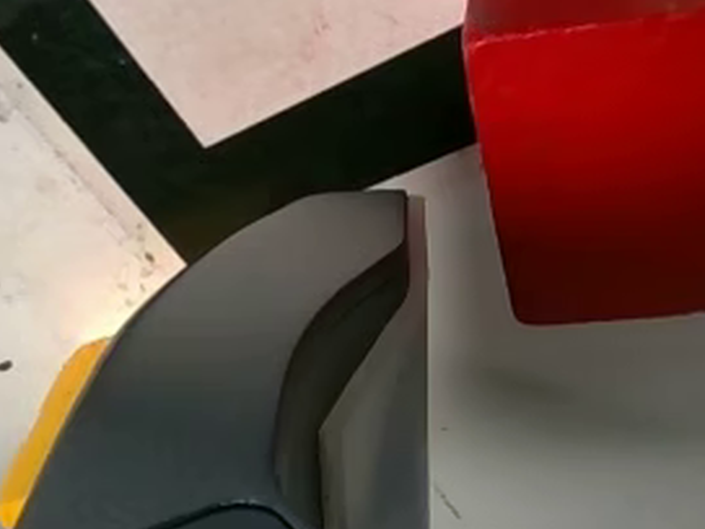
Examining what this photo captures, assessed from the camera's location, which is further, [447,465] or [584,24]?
[447,465]

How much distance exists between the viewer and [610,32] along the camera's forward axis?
10.1 cm

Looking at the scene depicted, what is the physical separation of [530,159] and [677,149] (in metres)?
0.016

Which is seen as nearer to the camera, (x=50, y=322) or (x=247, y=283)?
(x=247, y=283)

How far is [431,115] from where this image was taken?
155 mm

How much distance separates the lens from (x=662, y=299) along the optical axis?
0.119m

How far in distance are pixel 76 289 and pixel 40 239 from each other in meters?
0.012

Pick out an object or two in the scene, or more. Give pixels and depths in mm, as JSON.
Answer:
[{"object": "red cube", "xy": [670, 84], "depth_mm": 103}]

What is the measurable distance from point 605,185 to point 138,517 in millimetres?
63

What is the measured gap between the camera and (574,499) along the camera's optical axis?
206 mm

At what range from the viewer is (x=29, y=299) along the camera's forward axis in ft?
0.634

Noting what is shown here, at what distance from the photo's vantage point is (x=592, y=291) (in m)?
0.120

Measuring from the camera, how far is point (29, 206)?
0.179 metres

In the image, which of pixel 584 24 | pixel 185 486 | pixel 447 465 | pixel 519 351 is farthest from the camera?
pixel 447 465

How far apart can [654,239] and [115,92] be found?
0.089 m

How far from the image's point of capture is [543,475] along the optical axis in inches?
7.98

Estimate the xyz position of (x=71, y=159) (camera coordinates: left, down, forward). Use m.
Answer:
(0.047, -0.017, 0.171)

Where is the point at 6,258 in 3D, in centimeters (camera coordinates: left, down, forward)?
(6.3, -0.1, 18.7)
